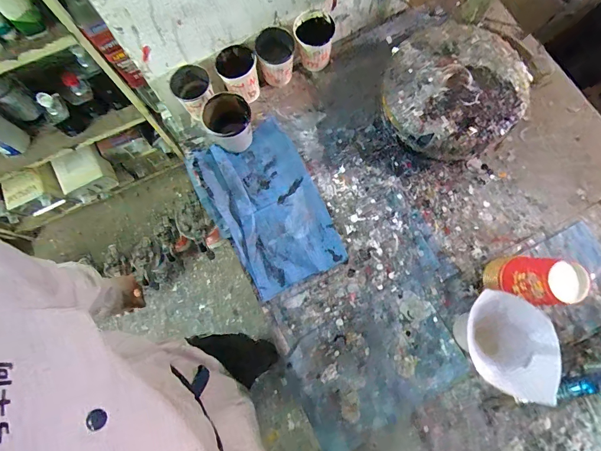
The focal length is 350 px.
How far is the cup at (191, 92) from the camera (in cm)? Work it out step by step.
Opposite edges: (169, 79), (201, 118)
True span ≈ 8.3 cm
Span in pixels = √((201 - 169)² + (118 - 79)²) = 50 px
Distance = focal length × true span / span in pixels = 350 × 8.3 / 50 = 58.1 cm
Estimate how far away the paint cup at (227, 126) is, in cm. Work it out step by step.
Opposite edges: (228, 92), (228, 151)
True span ≈ 10.0 cm
Span in pixels = 151 - 92 = 59 px
Distance = focal length × true span / span in pixels = 350 × 10.0 / 59 = 59.3 cm
